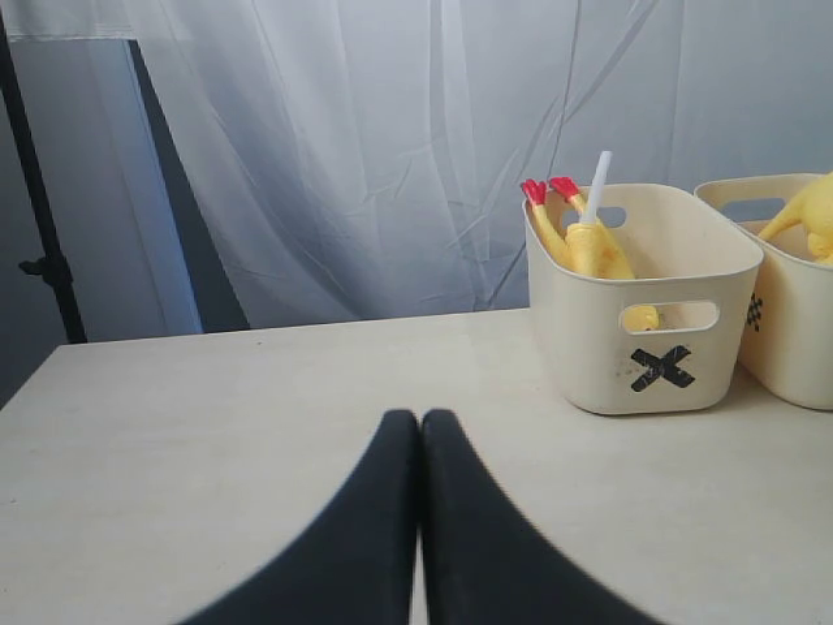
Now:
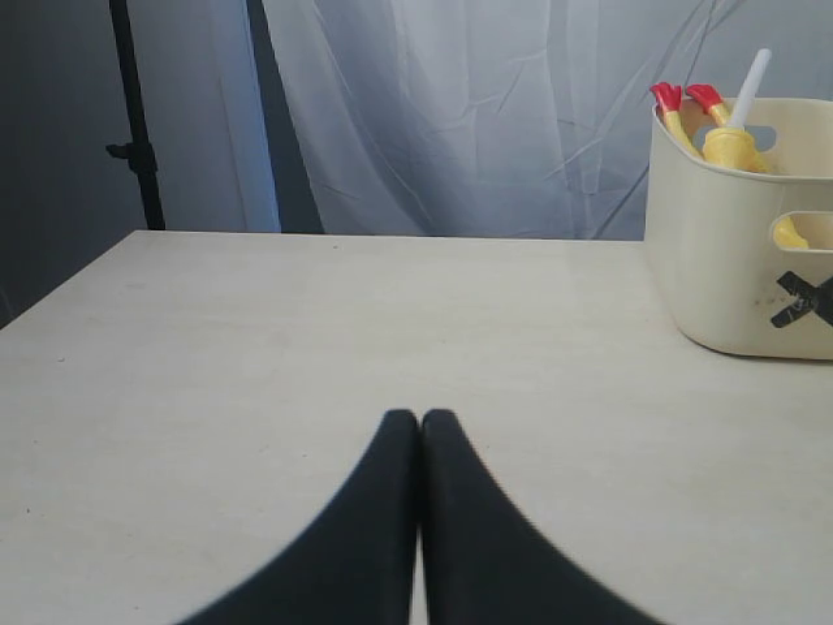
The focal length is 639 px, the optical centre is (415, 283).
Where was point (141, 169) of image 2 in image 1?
[56, 283]
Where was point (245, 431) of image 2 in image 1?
[199, 551]
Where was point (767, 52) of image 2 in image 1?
[608, 154]
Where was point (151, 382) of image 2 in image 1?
[102, 513]
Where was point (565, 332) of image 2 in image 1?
[471, 410]
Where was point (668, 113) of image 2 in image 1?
[535, 207]
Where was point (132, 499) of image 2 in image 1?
out of view
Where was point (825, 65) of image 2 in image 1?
[662, 142]
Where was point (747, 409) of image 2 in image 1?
[620, 466]
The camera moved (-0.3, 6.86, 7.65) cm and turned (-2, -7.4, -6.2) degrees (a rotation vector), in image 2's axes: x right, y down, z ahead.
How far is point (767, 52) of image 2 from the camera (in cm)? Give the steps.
Same point in image 1: (608, 154)
Lens distortion: small
Corrected for the turn = (608, 154) rotated by (2, 7.4, 6.2) degrees = (719, 151)
Shift in y = 151 − 52 = 99 px
Pixels from centre = 151 − 283 = -132 px
Depth = (focal length × move down − pixels from centre × move ahead) ÷ shift = (639 × 6.86 − (-132) × 7.65) ÷ 99 = (4383.54 − (-1009.8)) ÷ 99 = 5393.34 ÷ 99 = 54.5 cm
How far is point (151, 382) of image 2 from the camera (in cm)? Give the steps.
Same point in image 1: (102, 513)
Lens distortion: small
Corrected for the turn = (102, 513) rotated by (2, 7.4, 6.2) degrees = (181, 448)
Shift in y = 448 − 382 = 66 px
Pixels from centre = 448 − 283 = 165 px
Depth = (focal length × move down − pixels from centre × move ahead) ÷ shift = (639 × 6.86 − 165 × 7.65) ÷ 66 = (4383.54 − 1262.25) ÷ 66 = 3121.29 ÷ 66 = 47.3 cm
